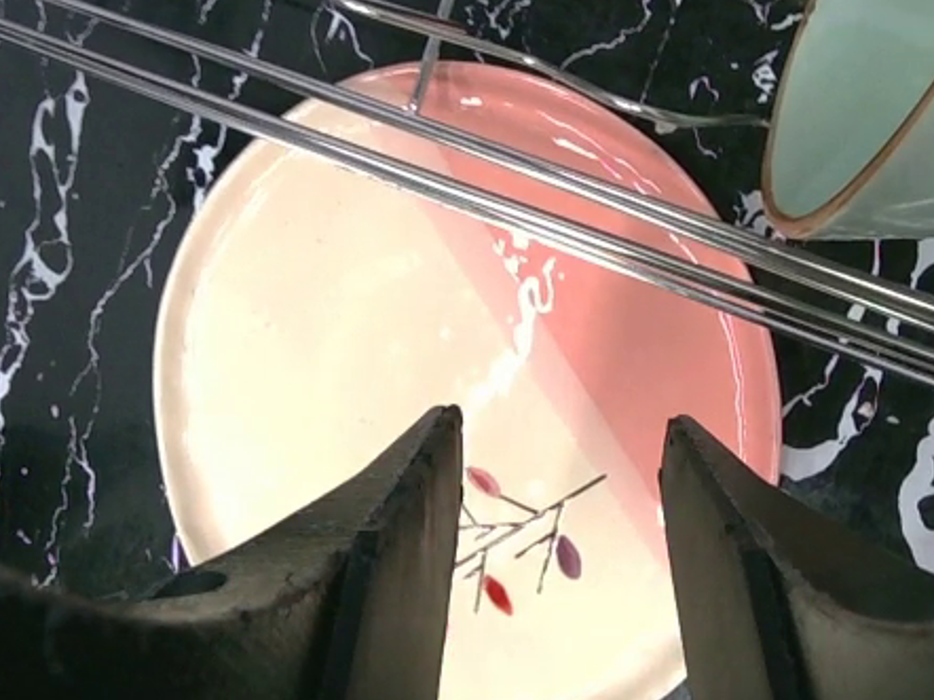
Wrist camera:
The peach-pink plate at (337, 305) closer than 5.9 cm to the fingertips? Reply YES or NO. NO
